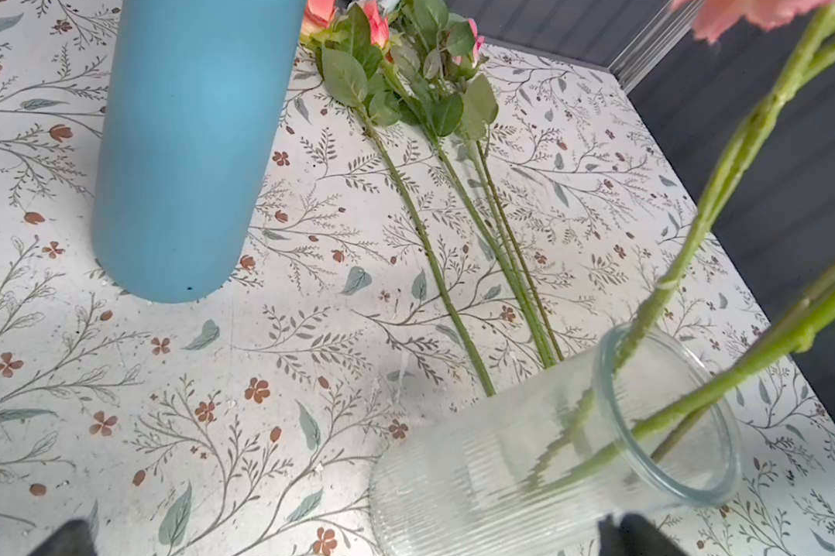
Starting at the middle of the photo, does the path to the blue vase head away from or towards the left border? Format: JSON
Answer: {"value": "towards"}
Which edge of the image, right or left, is the gripper closer to than the blue vase is? Format: JSON
Answer: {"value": "right"}
